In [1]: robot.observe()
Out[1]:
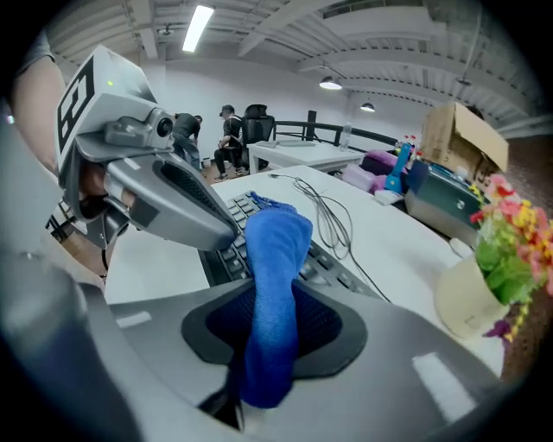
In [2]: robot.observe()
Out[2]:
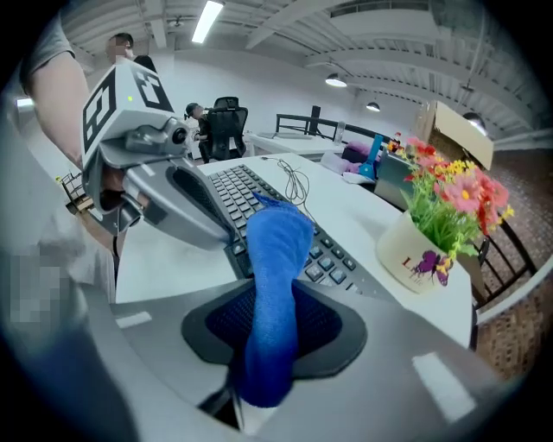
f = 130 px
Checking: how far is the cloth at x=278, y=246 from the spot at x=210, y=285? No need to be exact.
10 centimetres
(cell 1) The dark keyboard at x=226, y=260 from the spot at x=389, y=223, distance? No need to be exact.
31 centimetres
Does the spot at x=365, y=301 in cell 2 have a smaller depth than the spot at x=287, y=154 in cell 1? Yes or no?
yes
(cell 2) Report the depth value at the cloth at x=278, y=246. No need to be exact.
11 centimetres
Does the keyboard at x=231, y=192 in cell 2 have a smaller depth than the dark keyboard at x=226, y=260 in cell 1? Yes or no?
no
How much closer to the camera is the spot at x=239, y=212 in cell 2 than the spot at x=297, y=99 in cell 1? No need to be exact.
278 centimetres
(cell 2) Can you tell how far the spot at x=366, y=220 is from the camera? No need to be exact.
25 centimetres
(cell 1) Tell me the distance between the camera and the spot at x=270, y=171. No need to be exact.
42 centimetres
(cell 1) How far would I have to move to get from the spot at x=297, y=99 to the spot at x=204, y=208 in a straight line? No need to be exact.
450 centimetres
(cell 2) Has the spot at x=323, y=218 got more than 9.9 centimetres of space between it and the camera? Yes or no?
yes
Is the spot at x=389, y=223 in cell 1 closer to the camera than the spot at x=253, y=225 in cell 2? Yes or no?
no
